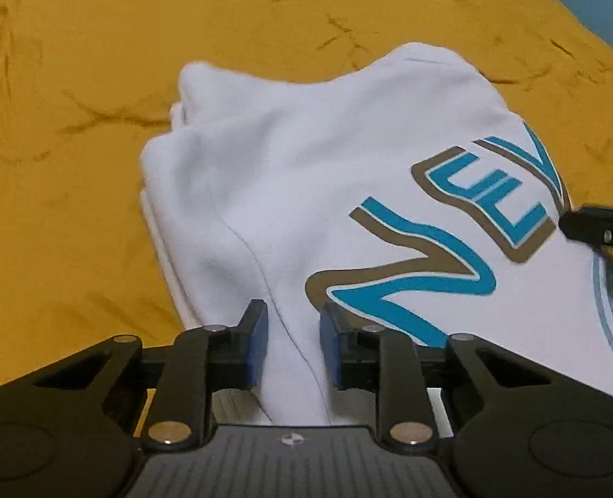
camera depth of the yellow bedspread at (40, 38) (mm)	276
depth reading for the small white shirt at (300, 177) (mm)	195
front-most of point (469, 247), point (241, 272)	point (241, 272)
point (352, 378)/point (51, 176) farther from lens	point (51, 176)
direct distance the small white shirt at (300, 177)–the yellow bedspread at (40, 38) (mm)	293
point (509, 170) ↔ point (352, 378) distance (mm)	195
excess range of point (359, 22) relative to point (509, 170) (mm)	133
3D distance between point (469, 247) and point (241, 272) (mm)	114
